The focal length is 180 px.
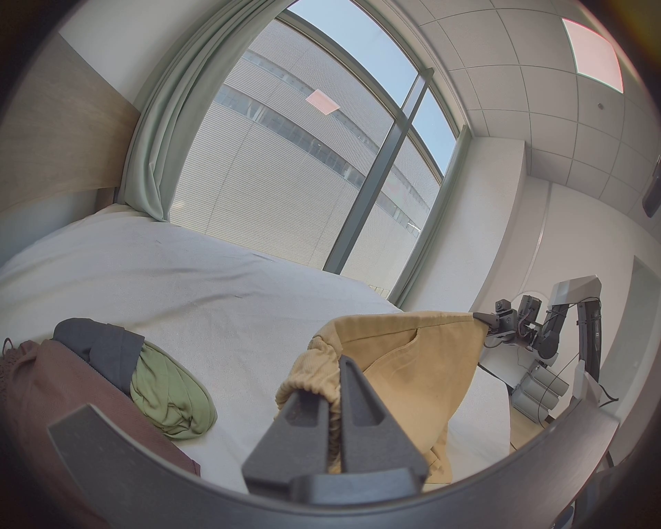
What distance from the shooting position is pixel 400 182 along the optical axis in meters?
1.631

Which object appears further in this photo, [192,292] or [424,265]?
[424,265]

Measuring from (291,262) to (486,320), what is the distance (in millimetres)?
1107

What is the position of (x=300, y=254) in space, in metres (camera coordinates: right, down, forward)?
(-0.241, -0.088, 1.448)

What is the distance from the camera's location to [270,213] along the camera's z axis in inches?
46.25

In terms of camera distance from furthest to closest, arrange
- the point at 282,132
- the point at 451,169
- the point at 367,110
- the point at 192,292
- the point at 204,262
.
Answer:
the point at 451,169 → the point at 367,110 → the point at 282,132 → the point at 204,262 → the point at 192,292

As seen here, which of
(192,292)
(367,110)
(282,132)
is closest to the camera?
(192,292)

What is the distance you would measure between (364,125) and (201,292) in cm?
165.8

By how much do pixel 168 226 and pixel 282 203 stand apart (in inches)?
28.82

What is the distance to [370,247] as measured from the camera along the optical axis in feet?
5.590

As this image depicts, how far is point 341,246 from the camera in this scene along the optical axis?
1.551 metres

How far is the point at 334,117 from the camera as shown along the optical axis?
1109 mm

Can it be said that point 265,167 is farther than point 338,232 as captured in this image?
No

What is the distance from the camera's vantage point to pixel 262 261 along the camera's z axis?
0.949 m

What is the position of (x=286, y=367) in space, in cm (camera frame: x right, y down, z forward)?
(-9.3, 22.1, 34.5)

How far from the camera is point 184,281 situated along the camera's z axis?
417 mm

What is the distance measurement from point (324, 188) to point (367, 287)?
0.941m

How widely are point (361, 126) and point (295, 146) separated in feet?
2.129

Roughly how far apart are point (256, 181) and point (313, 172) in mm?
422

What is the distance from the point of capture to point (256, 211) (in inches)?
43.84

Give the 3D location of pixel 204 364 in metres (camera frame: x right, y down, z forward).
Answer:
(-0.222, 0.175, 0.250)

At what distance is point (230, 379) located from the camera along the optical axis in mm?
253

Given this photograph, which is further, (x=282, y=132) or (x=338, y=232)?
(x=338, y=232)
